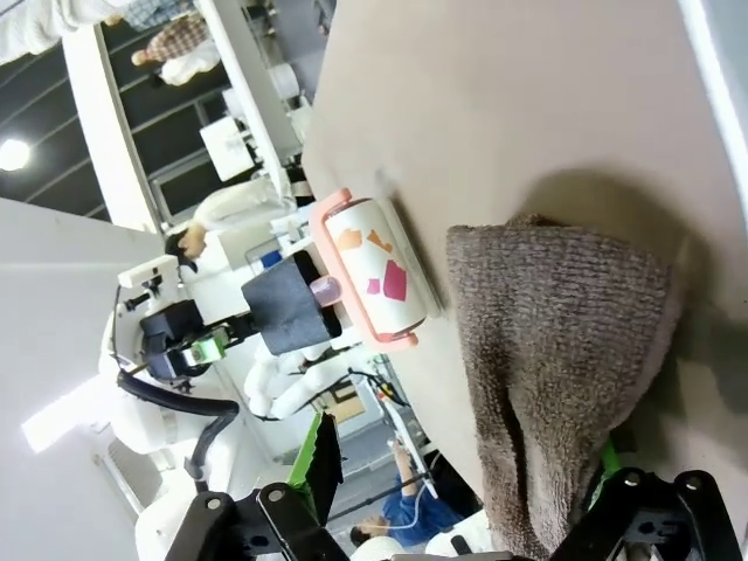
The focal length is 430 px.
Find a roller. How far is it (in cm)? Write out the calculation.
Position in the image: (367, 254)
Edges: (335, 192), (407, 347)
Size in the image = sqrt((407 - 335)^2 + (347 - 192)^2) = 171 px
Real size: about 13.4 cm
Depth = focal length * real size / size in the image = 430 * 13.4 / 171 = 33.7 cm
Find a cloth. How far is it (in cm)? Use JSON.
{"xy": [569, 312], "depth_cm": 10.6}
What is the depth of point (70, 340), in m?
2.478
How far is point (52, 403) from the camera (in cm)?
198.8
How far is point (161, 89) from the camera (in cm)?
483.8
